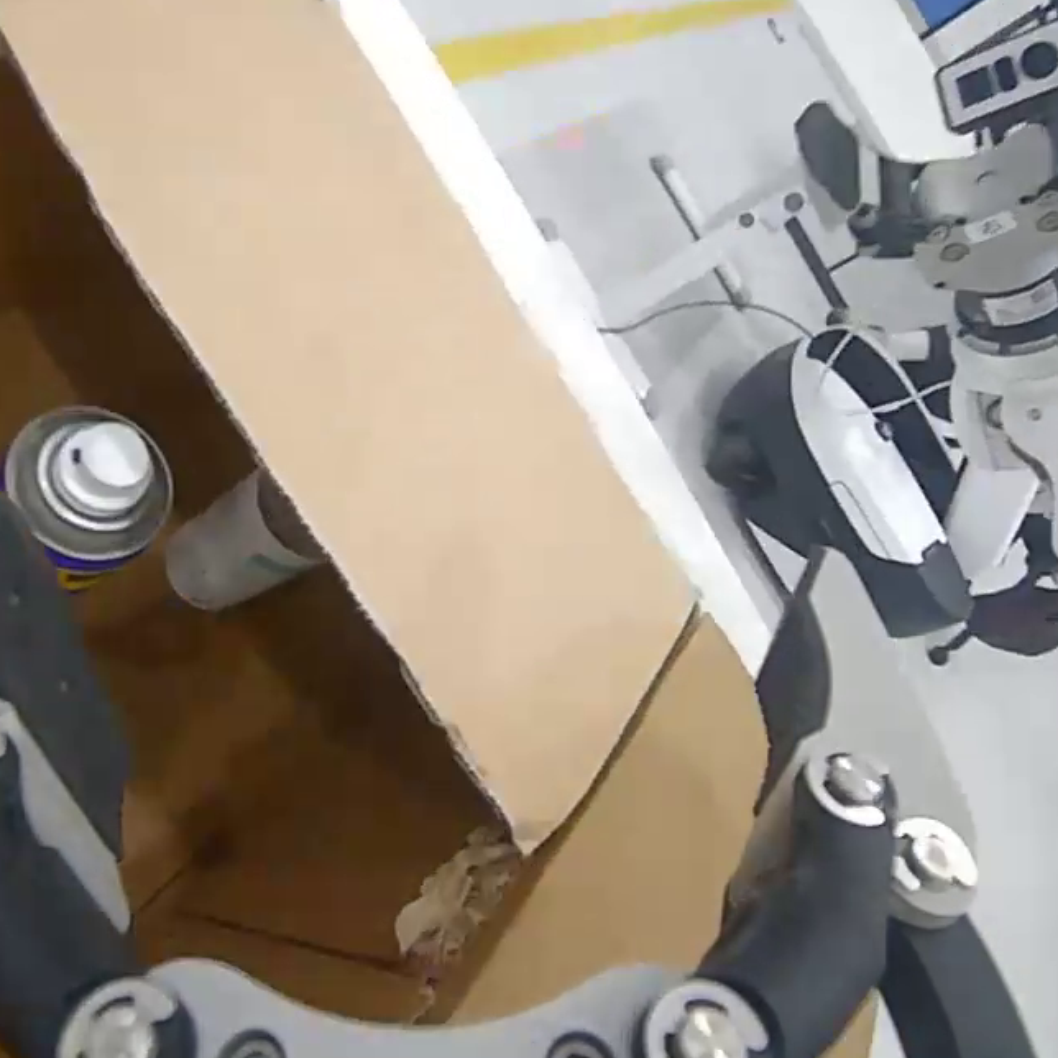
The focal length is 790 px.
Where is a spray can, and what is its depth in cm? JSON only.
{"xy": [89, 478], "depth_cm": 19.7}
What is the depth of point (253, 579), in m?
0.281
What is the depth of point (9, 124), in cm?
19.8
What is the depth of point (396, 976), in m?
0.172
